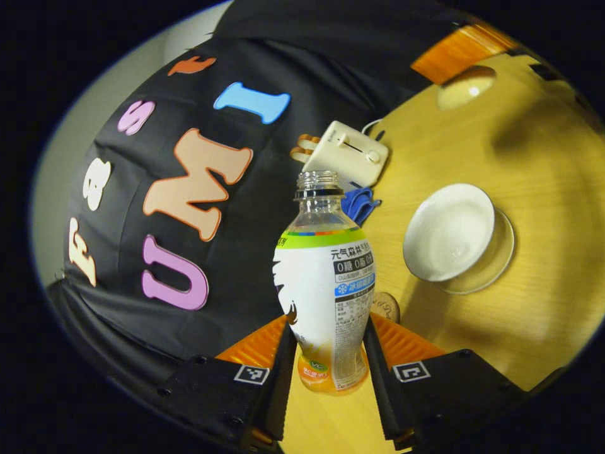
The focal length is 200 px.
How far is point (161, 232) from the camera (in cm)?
52.0
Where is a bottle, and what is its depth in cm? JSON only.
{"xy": [324, 273], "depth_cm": 8.7}
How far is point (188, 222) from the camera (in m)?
0.543
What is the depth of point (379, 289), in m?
0.252
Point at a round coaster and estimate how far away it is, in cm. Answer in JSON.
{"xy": [481, 275], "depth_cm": 11.4}
